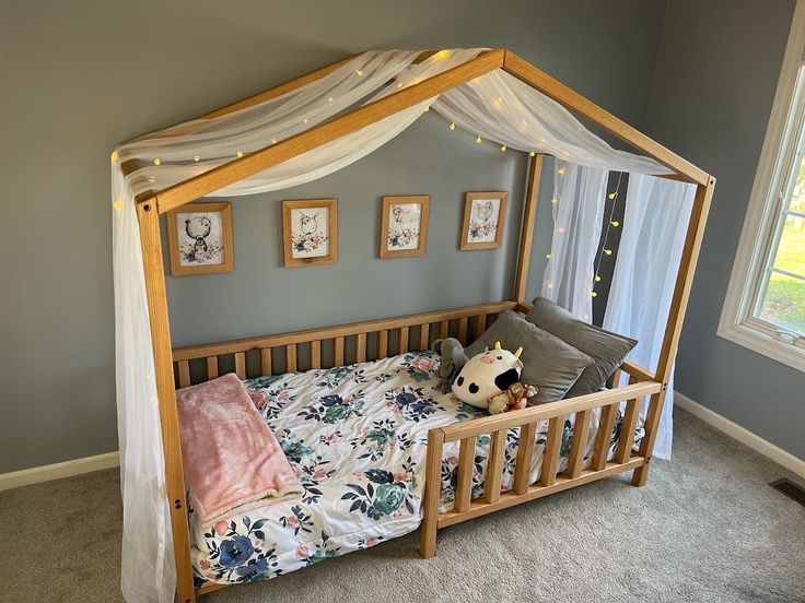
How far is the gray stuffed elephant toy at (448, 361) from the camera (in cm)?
308.8
